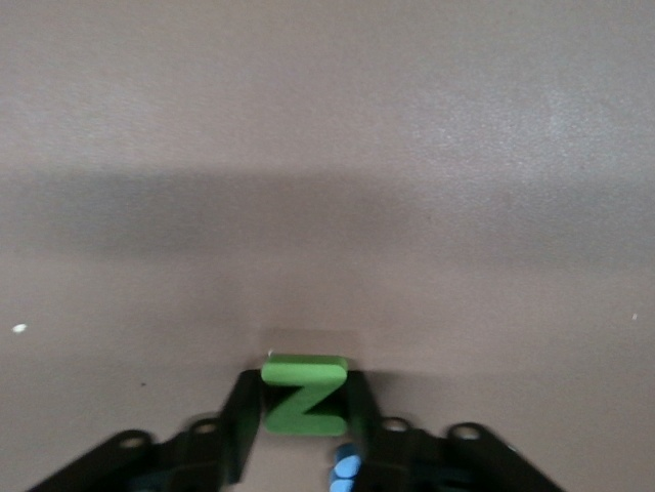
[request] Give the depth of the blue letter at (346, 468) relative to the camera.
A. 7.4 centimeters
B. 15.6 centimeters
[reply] B
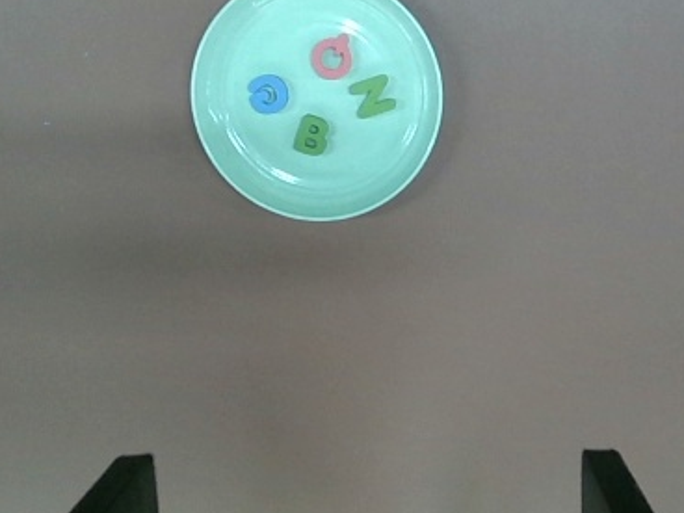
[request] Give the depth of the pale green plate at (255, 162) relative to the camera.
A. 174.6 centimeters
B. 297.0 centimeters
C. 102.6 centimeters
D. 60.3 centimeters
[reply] D
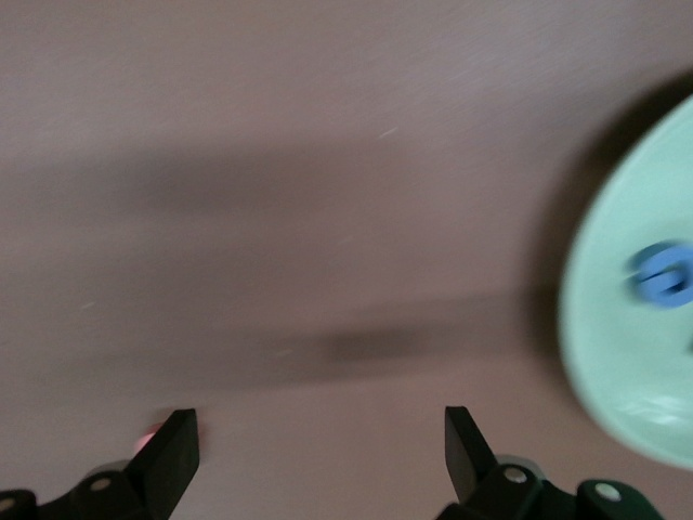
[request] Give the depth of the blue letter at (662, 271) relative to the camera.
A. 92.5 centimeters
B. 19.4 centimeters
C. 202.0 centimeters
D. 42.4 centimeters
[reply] B
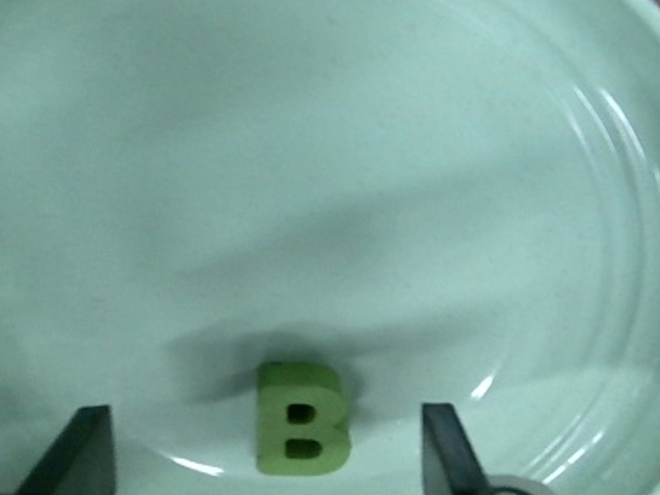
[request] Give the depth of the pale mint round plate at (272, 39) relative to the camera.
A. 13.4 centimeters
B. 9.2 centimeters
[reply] A
